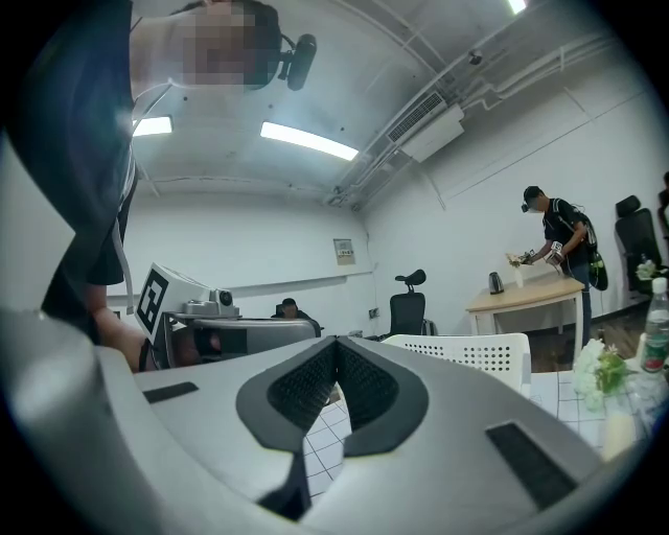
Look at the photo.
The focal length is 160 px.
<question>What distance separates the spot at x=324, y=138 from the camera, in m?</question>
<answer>From the lens, the spot at x=324, y=138 is about 1.64 m away.</answer>
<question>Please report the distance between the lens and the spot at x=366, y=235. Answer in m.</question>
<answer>The camera sees the spot at x=366, y=235 at a depth of 3.79 m.</answer>
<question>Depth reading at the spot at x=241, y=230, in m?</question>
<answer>Seen from the camera, the spot at x=241, y=230 lies at a depth of 2.43 m.</answer>
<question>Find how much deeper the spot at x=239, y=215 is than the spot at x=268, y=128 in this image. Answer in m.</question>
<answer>How much farther the spot at x=239, y=215 is than the spot at x=268, y=128 from the camera: 1.15 m.</answer>
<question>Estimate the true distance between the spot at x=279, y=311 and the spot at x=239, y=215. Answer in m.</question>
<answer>Measured point to point, the spot at x=279, y=311 and the spot at x=239, y=215 are 1.79 m apart.</answer>
